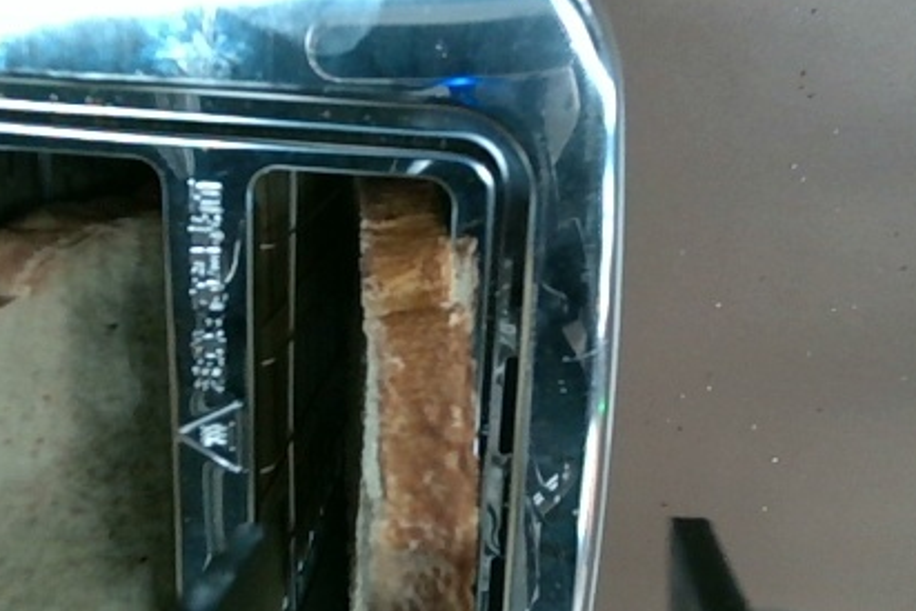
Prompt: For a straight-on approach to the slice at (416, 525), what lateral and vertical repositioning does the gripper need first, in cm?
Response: Left: 0.6 cm, then up: 2.3 cm

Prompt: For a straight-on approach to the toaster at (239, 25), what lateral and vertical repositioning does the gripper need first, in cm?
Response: Left: 3.8 cm, then up: 9.8 cm

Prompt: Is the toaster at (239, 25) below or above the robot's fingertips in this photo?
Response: Above

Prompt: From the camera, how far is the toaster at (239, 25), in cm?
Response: About 14.2 cm

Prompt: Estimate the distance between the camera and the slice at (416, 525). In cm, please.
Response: About 12.4 cm

